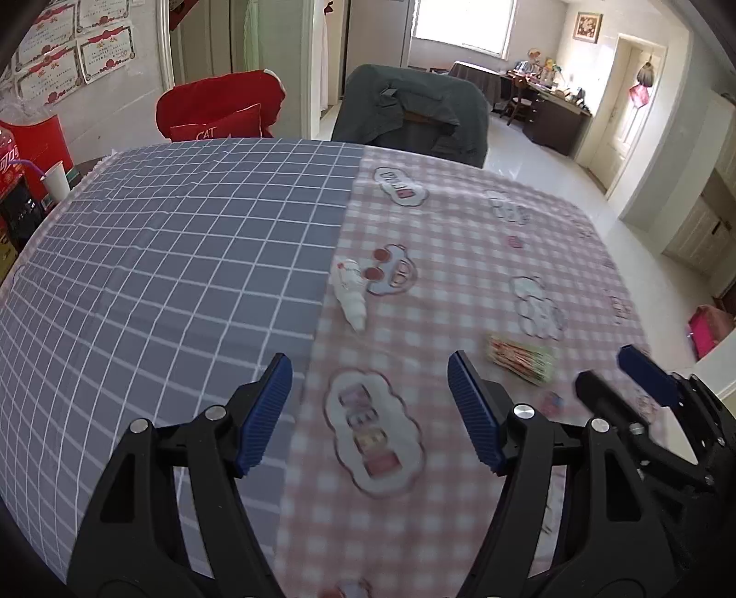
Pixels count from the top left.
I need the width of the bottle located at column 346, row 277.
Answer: roughly 0.022 m
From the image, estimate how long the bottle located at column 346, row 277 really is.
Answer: roughly 0.059 m
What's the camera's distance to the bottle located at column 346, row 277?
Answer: roughly 0.231 m
